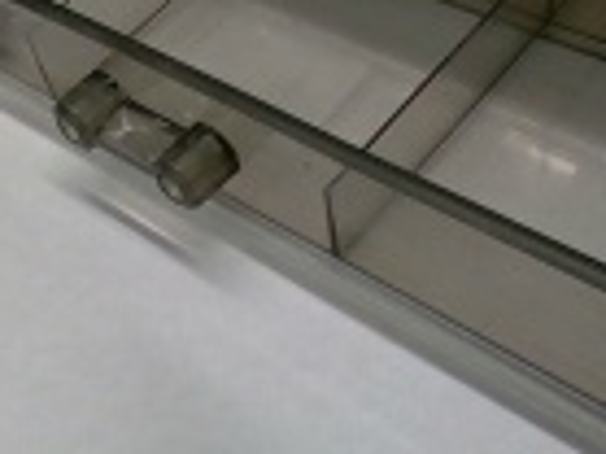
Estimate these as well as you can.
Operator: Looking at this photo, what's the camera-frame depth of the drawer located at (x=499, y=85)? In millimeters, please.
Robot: Close to 180 mm.
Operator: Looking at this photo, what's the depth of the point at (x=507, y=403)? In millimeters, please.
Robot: Close to 139 mm.
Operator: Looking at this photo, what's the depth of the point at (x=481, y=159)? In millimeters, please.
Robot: Close to 169 mm.
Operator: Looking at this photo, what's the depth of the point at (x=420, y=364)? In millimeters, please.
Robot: Close to 144 mm.
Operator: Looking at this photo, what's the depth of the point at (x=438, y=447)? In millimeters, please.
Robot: Close to 135 mm.
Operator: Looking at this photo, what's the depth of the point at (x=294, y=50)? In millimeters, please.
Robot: Close to 193 mm.
